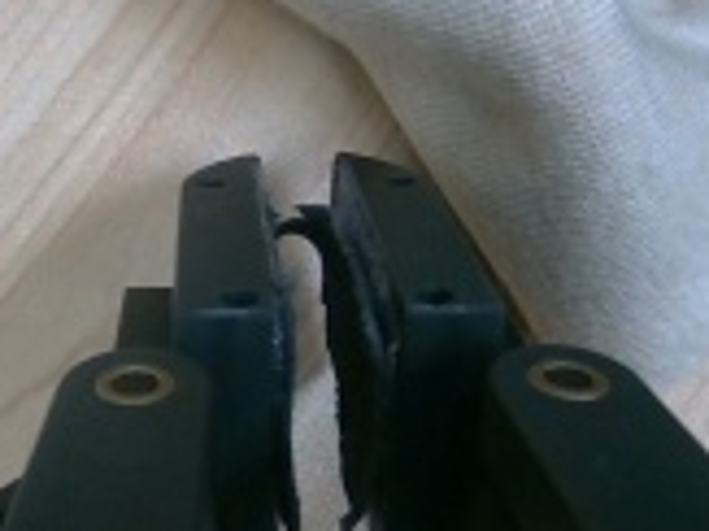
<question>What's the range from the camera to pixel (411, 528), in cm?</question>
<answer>7.3cm.</answer>
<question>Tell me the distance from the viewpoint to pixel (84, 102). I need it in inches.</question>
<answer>4.1in.</answer>
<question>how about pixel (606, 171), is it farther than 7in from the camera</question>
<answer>No.</answer>
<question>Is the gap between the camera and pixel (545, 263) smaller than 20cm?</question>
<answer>Yes.</answer>
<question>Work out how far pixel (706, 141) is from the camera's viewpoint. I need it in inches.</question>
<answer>4.4in.</answer>
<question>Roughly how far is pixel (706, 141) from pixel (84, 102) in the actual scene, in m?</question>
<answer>0.070m.</answer>
